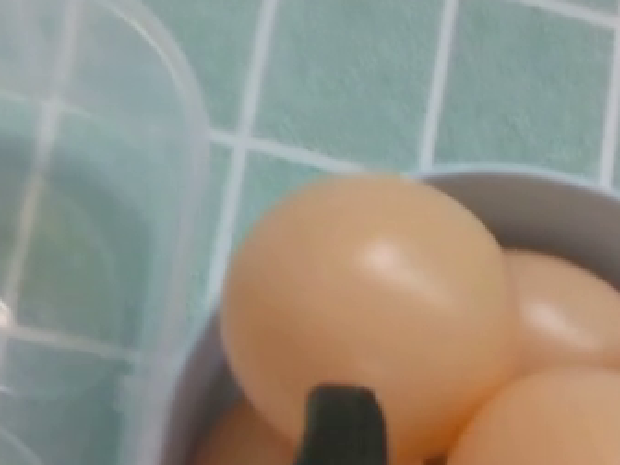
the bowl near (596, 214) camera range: 19.9 cm
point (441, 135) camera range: 24.0 cm
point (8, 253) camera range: 22.3 cm
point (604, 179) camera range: 24.3 cm
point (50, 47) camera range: 23.2 cm
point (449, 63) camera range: 24.4 cm
